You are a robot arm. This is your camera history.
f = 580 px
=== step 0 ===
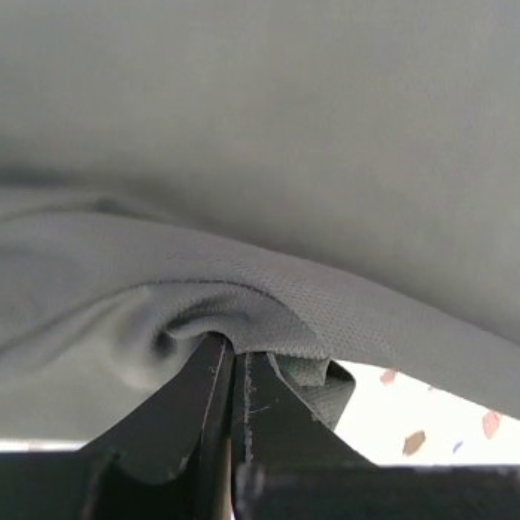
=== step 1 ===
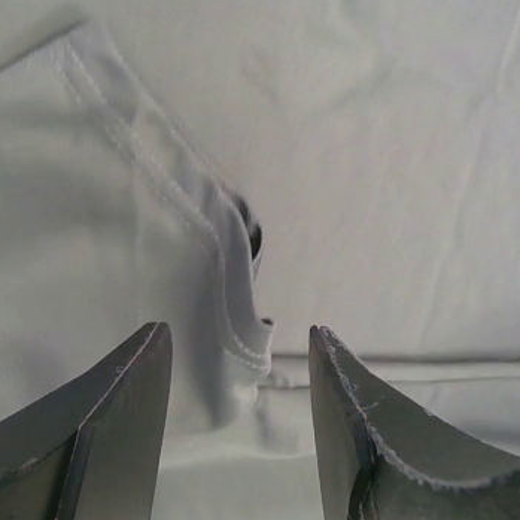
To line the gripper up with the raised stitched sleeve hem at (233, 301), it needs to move 0.6 centimetres to the left.
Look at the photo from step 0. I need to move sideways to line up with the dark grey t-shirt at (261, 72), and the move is 0.6 centimetres to the right.
